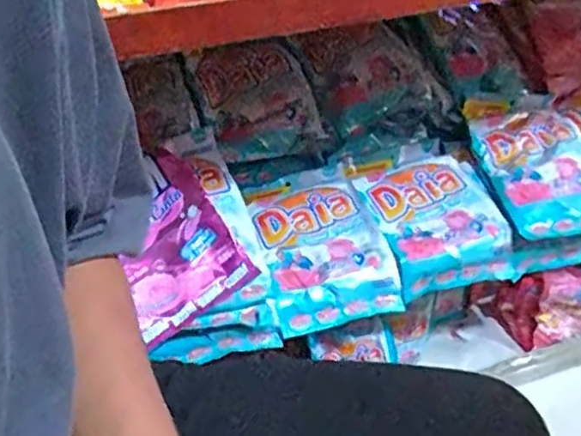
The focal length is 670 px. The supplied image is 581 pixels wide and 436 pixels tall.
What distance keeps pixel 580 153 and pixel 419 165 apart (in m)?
0.197

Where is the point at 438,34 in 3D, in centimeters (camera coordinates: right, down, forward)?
(20.0, -24.7, 91.6)

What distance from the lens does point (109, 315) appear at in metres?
0.424

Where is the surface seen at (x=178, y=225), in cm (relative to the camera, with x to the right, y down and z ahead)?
(-11.6, 0.8, 69.3)

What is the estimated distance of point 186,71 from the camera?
2.786 feet

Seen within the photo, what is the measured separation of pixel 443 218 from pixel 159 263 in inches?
13.66

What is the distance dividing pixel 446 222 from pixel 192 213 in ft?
1.014

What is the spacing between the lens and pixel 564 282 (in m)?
1.023

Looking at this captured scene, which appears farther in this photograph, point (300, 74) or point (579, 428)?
point (579, 428)

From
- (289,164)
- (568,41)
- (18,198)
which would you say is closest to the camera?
(18,198)

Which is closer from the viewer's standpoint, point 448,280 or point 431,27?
point 448,280

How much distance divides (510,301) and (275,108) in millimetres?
508

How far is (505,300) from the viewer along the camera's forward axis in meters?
1.081

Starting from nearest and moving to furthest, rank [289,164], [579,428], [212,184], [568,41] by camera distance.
1. [212,184]
2. [289,164]
3. [568,41]
4. [579,428]

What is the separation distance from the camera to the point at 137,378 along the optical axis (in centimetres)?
40.6

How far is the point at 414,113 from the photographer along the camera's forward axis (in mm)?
891

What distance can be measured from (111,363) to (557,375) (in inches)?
40.07

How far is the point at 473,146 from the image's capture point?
2.910ft

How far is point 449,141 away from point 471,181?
0.065 meters

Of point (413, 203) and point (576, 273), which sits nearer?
point (413, 203)

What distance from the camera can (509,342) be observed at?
1106 millimetres

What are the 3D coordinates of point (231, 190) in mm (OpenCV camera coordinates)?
(-67, -30, 751)

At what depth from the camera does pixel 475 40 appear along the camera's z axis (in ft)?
3.055
